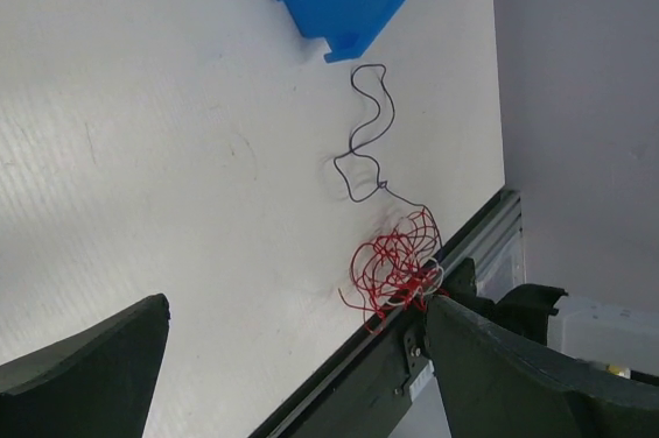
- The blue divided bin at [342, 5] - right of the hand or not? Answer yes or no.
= Yes.
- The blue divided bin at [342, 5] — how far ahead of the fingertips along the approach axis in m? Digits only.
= 0.268
